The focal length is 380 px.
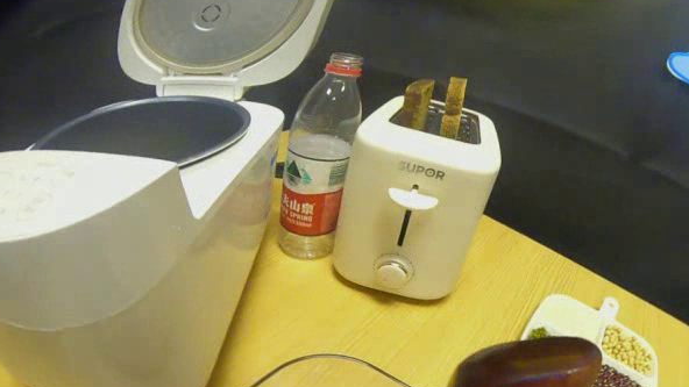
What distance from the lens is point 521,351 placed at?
6.0 cm

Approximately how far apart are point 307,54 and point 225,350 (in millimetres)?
279

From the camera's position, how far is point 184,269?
0.556 feet

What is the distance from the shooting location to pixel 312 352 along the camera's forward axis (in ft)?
0.847

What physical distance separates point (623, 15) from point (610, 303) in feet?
1.554

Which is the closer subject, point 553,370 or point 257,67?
point 553,370

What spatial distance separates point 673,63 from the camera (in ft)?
1.177

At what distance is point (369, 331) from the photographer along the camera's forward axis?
0.284 meters

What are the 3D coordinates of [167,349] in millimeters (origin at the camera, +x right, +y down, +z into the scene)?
(-96, 77, 160)

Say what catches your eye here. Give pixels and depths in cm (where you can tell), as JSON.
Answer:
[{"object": "open cooker", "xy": [96, 249]}, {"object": "wooden table", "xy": [327, 312], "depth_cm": 30.1}]

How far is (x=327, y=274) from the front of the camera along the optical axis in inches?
13.60

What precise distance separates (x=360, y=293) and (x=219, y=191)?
18.8 cm

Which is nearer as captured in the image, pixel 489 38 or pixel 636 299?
pixel 636 299

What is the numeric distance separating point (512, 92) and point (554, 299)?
0.357m

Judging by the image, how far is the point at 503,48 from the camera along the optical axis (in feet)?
1.652

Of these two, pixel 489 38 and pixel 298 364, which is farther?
pixel 489 38

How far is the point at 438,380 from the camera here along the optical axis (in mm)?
239

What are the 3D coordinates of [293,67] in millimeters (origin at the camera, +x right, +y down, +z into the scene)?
(-53, -130, 326)
